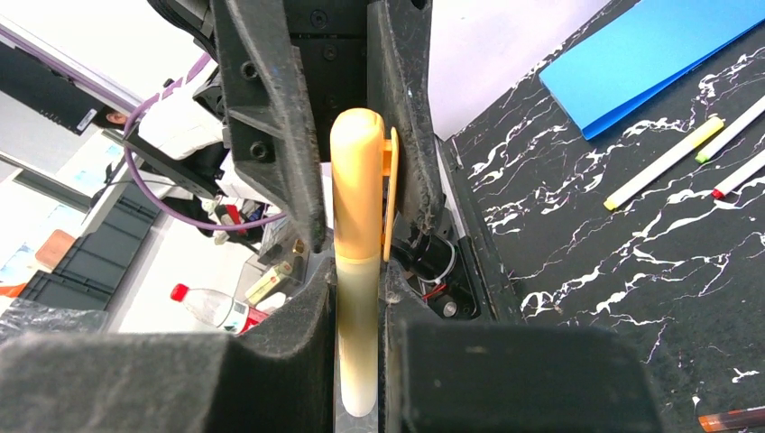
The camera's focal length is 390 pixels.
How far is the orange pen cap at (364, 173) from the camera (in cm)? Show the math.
Real size: about 4.3 cm
Edge pixels: (364, 108), (364, 259)
Size in pixels = 259 - 108 = 151 px
Distance = focal length * real size / size in pixels = 390 * 4.3 / 151 = 11.1 cm
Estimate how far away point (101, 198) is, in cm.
80.4
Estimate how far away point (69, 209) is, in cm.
246.6
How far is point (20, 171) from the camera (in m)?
2.383
